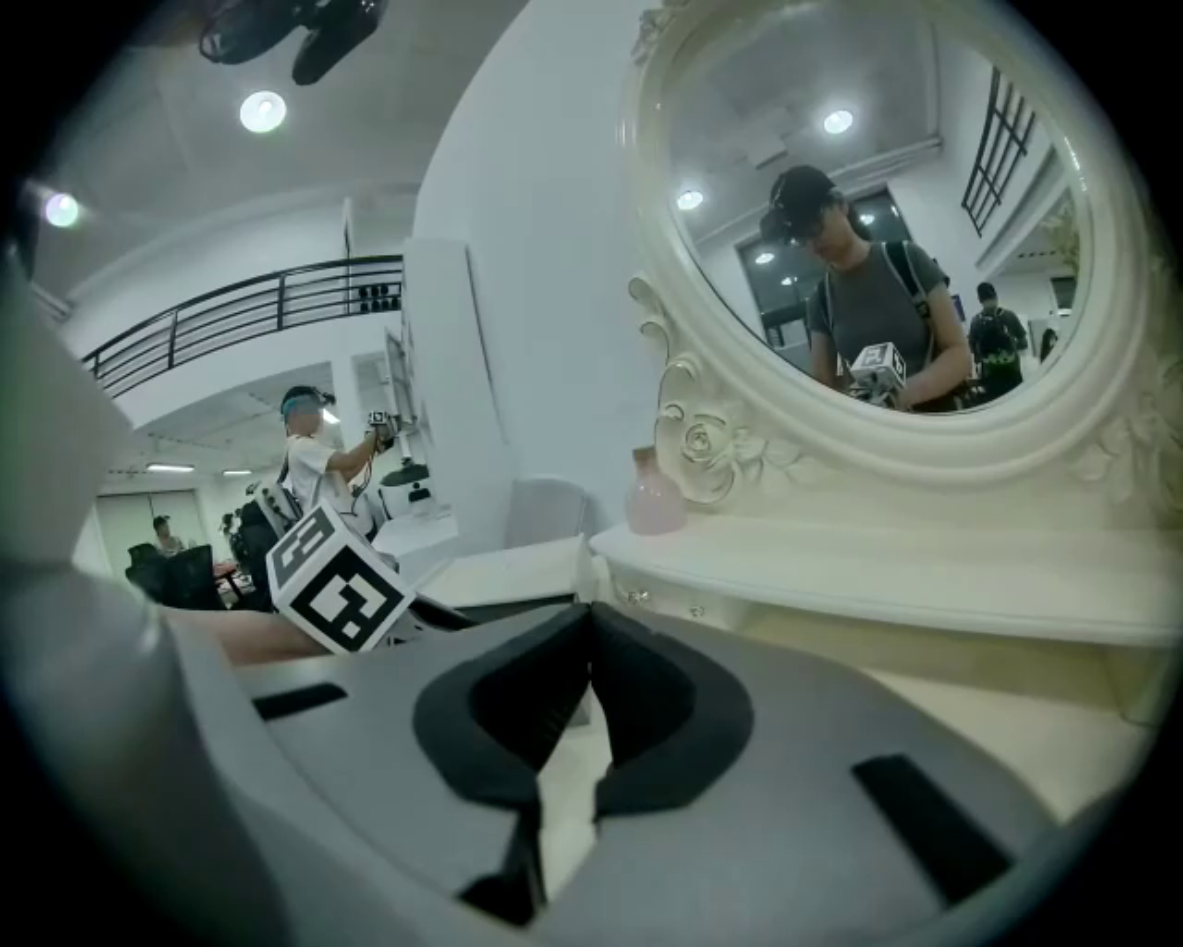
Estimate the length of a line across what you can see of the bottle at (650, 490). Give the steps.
Real size ≈ 5.9 cm
Edge pixels: (631, 490), (679, 490)
Apparent size = 679 − 631 = 48 px
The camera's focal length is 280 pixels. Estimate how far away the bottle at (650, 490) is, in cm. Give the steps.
Depth = focal length × real size ÷ apparent size = 280 × 5.9 ÷ 48 = 34.4 cm
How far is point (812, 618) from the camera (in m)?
0.218
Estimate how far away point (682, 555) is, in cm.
25.9
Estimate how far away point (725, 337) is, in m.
0.254
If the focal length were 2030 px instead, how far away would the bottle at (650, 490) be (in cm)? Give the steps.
Depth = focal length × real size ÷ apparent size = 2030 × 5.9 ÷ 48 = 249.5 cm
